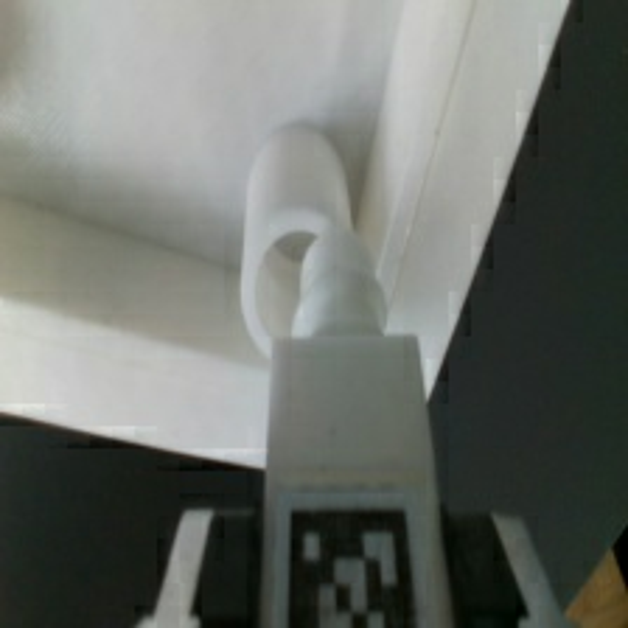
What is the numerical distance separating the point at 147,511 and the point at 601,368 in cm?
19.4

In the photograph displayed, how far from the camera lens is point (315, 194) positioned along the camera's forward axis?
115 millimetres

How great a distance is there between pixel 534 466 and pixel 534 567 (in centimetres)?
14.6

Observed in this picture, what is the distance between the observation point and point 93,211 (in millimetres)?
137

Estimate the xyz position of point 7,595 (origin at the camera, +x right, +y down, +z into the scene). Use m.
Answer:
(-0.152, 0.079, 0.215)

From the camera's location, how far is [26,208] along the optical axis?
0.441 feet

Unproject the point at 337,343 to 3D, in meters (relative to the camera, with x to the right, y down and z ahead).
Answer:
(0.004, 0.004, 0.081)

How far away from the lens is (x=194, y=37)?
12.1 cm

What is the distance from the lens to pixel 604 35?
0.13m

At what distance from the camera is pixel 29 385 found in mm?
129

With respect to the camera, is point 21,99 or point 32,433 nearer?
point 21,99

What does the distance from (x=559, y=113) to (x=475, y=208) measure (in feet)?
0.14

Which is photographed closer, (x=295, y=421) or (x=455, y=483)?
(x=295, y=421)

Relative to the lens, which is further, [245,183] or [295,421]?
[245,183]

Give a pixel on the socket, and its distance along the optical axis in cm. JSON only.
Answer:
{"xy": [301, 220], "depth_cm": 11.1}

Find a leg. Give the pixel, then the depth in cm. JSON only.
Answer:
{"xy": [351, 463], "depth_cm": 7.2}

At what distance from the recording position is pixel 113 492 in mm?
190

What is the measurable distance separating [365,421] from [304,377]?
0.039ft

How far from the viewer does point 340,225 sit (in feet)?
0.37
